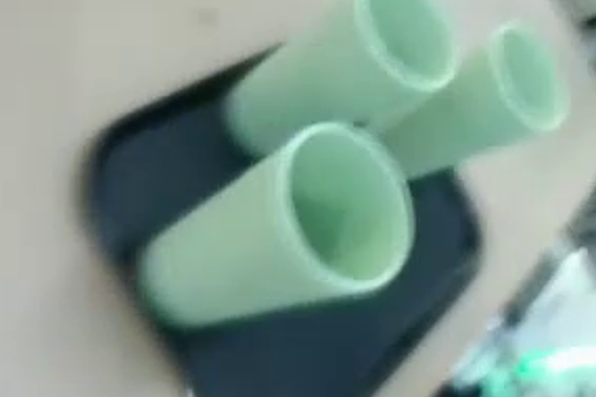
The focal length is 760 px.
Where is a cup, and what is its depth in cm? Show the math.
Position in the image: (235, 258)
Opposite edges: (234, 182), (321, 302)
Size in pixels = √((321 - 234)² + (302 - 182)²) = 148 px
Actual size ≈ 7.7 cm
Distance from the camera = focal length · actual size / size in pixels = 760 · 7.7 / 148 = 39.5 cm
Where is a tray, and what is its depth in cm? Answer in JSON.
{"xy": [281, 379], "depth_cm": 50.7}
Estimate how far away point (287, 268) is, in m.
0.362
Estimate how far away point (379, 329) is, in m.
0.585
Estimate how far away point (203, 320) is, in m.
0.450
